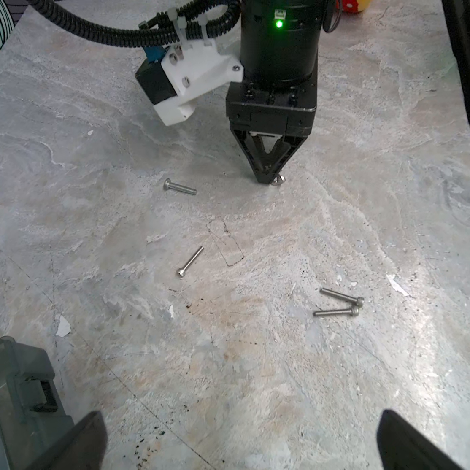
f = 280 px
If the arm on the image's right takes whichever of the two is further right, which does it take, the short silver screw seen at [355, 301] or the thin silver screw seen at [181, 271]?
the short silver screw
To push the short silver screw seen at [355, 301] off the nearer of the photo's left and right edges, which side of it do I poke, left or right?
left
